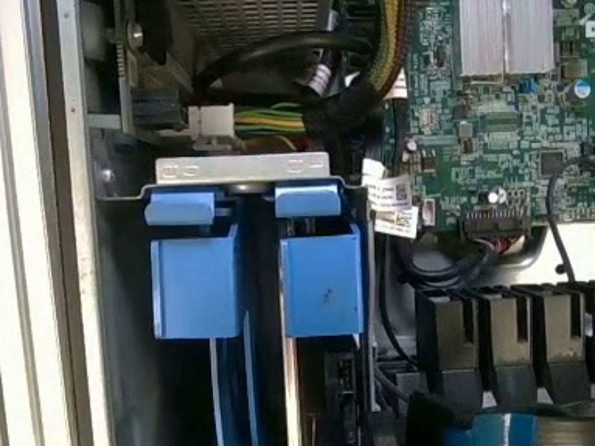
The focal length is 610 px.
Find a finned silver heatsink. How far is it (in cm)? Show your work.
Location: (504, 17)
Endpoints: (455, 30), (552, 25)
Size in the image = √((552 − 455)² + (30 − 25)²) = 97 px
Actual size ≈ 4.5 cm
Depth = focal length × actual size ÷ size in the image = 610 × 4.5 ÷ 97 = 28.3 cm
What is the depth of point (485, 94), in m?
0.295
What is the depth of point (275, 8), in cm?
20.2
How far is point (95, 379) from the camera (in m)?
0.147
